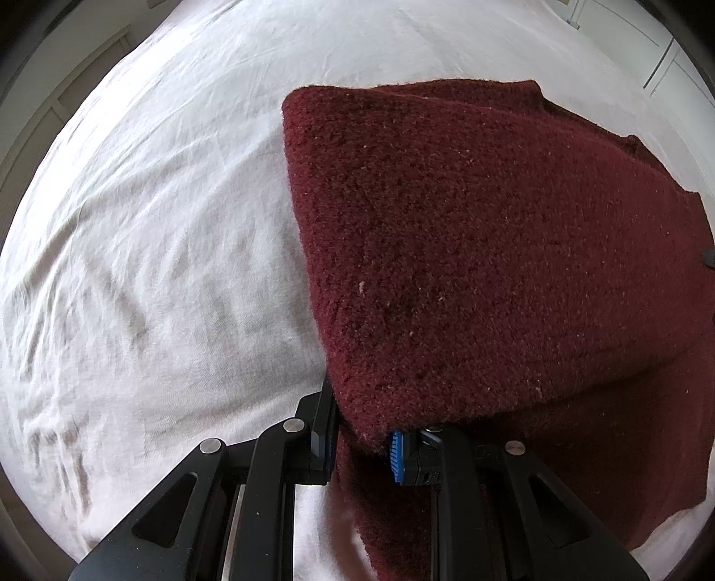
From where this photo was taken, how far away is the point at x=514, y=233? 11.4 centimetres.
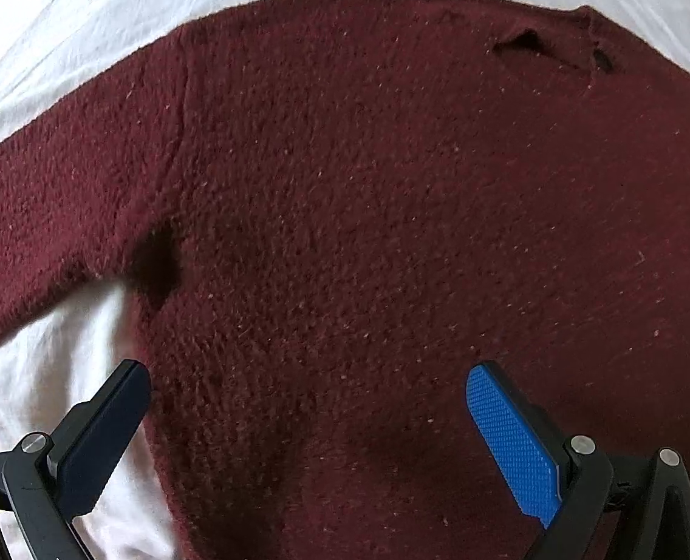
From where this photo was taken, how far away is the point at x=393, y=10? 19.3 centimetres.
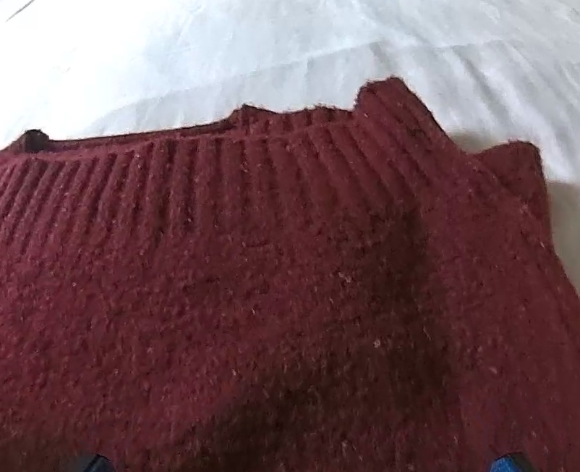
From where this photo was taken, how far away is the point at x=134, y=17? 47.7 centimetres.
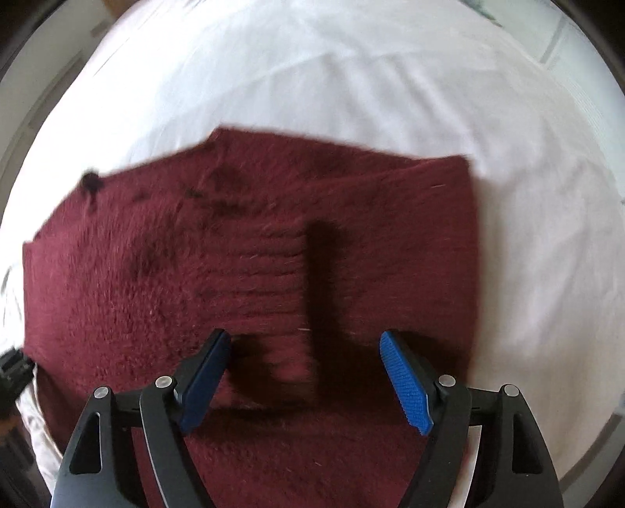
From where this photo was taken, how far away is the point at x=279, y=128? 16.0 centimetres.
